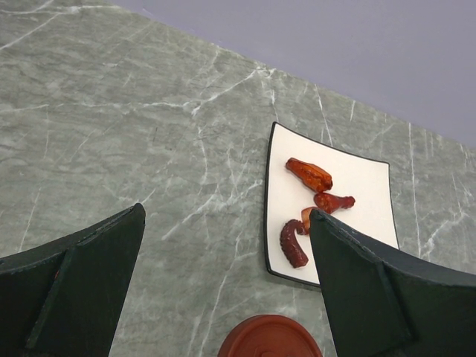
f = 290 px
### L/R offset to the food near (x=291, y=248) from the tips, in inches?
2.6 inches right, roughly.

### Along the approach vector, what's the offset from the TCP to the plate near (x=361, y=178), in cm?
The plate near (x=361, y=178) is 20.6 centimeters ahead.

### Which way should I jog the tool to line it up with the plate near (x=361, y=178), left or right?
Right, I think.

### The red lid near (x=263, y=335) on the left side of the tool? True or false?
False.

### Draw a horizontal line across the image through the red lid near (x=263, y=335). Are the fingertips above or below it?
In the image, the fingertips are above the red lid near (x=263, y=335).

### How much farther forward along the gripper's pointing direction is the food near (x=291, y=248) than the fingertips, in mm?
It's 69 millimeters.

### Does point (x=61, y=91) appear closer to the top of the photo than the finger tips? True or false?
True.

